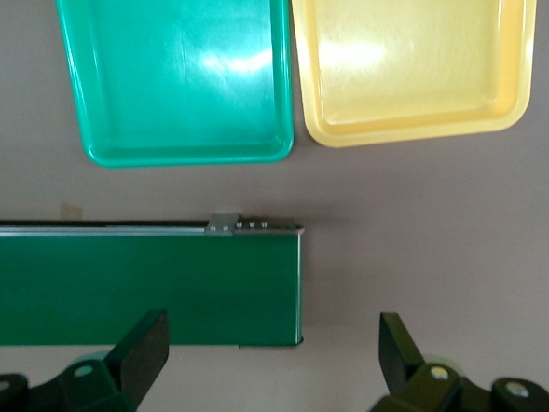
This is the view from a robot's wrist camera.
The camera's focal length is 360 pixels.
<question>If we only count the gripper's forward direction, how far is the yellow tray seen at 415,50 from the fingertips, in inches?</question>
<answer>11.3 in or so.</answer>
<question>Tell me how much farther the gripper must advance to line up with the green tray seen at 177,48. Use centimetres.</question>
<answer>28.7 cm ahead.</answer>
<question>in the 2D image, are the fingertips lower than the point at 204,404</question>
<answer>No.</answer>
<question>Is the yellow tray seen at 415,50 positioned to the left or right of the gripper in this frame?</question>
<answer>The answer is right.</answer>
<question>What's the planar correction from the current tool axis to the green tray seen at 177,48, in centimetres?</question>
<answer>It's 13.2 cm to the left and 19.6 cm up in the gripper's frame.</answer>
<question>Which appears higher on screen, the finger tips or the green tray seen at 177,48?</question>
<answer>In the 2D image, the green tray seen at 177,48 appears higher than the finger tips.</answer>
